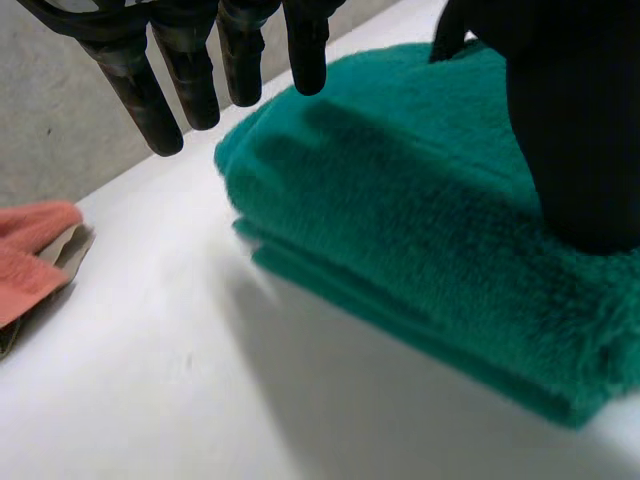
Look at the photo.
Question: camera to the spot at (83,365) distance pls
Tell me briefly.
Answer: Looks like 0.221m.

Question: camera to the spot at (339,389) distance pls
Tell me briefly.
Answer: Looks like 0.154m.

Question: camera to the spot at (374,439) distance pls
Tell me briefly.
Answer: Looks like 0.137m.

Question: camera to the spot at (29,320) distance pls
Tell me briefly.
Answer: Looks like 0.298m.

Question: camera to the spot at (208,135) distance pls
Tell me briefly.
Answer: Looks like 0.532m.

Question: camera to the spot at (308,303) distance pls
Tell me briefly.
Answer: Looks like 0.193m.

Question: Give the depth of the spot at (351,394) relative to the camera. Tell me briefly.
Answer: I'd say 0.151m.

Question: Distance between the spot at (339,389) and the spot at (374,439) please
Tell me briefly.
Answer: About 0.024m, straight-line.

